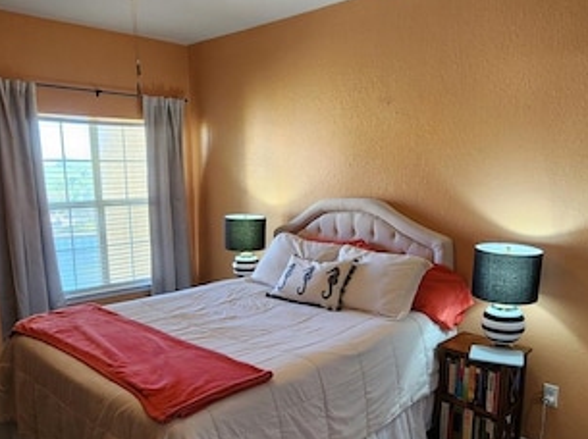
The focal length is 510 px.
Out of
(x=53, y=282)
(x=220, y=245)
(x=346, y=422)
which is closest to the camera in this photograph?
(x=346, y=422)

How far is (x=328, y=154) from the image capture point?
12.0 ft

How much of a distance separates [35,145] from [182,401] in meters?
2.87

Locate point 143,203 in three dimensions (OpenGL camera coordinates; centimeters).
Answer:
(-131, 12, -458)

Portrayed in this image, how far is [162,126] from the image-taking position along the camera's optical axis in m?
4.44

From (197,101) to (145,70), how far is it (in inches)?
19.4

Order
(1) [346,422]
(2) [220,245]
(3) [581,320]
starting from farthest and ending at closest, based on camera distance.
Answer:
(2) [220,245] > (3) [581,320] > (1) [346,422]

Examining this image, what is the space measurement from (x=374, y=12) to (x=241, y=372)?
7.93 ft

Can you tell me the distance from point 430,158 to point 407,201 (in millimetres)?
303

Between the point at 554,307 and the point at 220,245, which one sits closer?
the point at 554,307

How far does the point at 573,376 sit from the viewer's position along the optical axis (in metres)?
2.45

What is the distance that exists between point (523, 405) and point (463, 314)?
0.57 metres

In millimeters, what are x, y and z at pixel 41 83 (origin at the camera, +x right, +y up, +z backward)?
(-1834, 970, -3902)

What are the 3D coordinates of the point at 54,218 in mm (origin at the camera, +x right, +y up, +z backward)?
(-1884, -15, -4137)

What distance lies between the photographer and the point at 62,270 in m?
4.19

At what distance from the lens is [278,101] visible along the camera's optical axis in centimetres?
393

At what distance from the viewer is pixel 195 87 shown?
4.67 meters

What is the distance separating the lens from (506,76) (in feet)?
8.77

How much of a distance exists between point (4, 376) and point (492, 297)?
2348 mm

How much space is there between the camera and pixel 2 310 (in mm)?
3778

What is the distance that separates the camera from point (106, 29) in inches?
166

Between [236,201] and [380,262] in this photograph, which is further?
[236,201]

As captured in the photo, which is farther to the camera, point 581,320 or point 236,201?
point 236,201
